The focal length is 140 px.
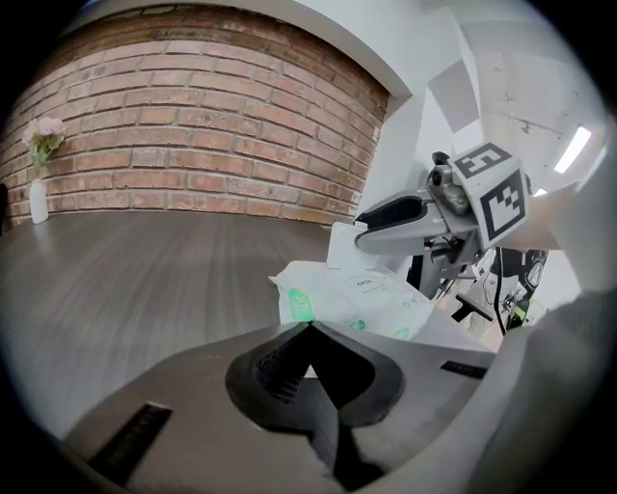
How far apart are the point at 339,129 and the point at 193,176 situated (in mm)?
516

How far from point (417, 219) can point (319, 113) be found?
0.507m

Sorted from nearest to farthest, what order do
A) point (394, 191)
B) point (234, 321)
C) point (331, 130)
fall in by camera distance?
point (234, 321) < point (331, 130) < point (394, 191)

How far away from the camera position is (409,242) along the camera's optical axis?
0.441 feet

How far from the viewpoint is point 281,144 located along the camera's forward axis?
0.395m

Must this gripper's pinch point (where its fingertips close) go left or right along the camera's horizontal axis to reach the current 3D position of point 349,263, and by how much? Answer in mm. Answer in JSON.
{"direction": "right", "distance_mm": 42}

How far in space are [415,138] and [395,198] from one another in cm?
49.4

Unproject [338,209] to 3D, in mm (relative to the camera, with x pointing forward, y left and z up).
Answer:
(614, -129, 160)

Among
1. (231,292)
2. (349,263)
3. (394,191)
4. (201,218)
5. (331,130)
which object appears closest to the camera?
(231,292)

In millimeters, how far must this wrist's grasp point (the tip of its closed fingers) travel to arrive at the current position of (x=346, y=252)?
86

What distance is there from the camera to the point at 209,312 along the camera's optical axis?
119 millimetres

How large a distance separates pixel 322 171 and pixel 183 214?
1.545 ft

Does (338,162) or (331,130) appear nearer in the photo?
(331,130)

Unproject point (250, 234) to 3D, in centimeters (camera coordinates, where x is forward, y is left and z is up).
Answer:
(31.3, 13.3, 2.6)

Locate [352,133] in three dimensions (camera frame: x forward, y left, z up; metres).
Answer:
(0.479, -0.171, 0.448)

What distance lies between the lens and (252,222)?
395 millimetres

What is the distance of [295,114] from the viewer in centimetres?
36.7

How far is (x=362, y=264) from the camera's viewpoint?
17.9 centimetres

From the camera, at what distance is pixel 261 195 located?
44.2 centimetres

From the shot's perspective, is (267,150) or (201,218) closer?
(201,218)

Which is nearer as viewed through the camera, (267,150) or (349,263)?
(349,263)

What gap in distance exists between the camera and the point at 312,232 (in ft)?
1.508

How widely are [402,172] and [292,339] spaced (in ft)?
2.067

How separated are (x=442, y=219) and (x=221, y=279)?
0.856ft

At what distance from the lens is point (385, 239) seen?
145 mm

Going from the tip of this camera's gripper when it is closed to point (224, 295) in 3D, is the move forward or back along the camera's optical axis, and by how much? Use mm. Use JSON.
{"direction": "forward", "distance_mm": 34}

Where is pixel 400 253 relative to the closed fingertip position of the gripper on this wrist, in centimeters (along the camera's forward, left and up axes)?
(3.6, -9.3, 4.6)
